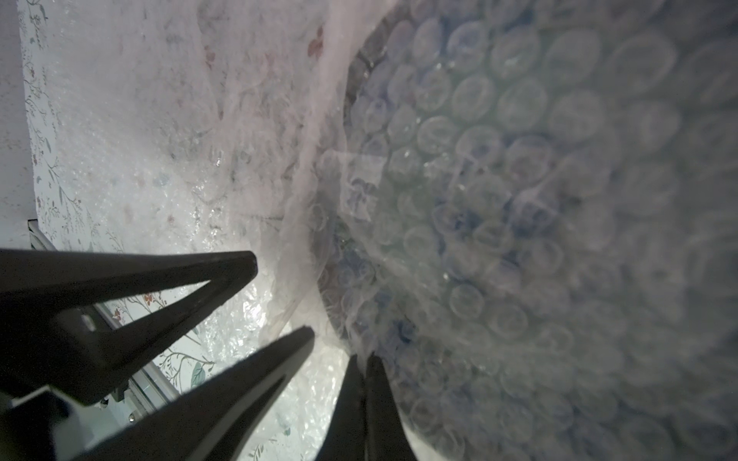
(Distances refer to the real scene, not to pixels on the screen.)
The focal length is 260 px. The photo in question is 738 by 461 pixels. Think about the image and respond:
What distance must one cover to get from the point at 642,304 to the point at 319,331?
5.07 inches

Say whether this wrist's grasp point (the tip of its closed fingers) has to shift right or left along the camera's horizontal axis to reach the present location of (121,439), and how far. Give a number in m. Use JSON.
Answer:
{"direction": "left", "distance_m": 0.046}

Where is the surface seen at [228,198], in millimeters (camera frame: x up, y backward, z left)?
(18, -170, 90)

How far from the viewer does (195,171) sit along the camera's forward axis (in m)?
0.19

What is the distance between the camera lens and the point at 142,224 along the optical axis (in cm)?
23.7

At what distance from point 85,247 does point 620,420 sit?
1.661ft

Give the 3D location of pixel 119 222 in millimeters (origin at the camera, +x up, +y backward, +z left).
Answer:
(5, -262, 251)

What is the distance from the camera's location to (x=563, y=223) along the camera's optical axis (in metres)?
0.08

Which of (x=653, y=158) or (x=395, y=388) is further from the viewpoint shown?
(x=395, y=388)

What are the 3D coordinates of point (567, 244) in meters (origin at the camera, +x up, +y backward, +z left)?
(-0.005, -0.082, -0.064)

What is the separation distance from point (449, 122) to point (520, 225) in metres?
0.04

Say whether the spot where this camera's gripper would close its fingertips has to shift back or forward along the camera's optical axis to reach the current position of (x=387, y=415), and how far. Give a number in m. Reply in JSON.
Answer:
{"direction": "back", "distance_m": 0.028}

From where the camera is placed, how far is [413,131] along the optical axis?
96 millimetres

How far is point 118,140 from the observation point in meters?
0.24

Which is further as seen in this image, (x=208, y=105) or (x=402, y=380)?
(x=208, y=105)

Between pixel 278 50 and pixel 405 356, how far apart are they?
0.15m

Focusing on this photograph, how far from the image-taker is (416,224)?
10.3 cm

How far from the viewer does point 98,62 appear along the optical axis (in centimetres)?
24.5

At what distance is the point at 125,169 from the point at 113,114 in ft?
0.16

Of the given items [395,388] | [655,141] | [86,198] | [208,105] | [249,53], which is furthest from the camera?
[86,198]

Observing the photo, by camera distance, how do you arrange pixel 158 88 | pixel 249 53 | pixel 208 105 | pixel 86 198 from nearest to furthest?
pixel 249 53, pixel 208 105, pixel 158 88, pixel 86 198

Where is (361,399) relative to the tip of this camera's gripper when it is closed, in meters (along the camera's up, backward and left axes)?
(0.005, 0.023, 0.002)

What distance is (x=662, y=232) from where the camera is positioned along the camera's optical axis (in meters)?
0.07

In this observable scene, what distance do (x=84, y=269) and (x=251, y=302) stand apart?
10.4cm

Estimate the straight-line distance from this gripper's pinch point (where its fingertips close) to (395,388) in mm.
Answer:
23

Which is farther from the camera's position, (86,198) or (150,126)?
(86,198)

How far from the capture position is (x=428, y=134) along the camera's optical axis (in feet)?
0.31
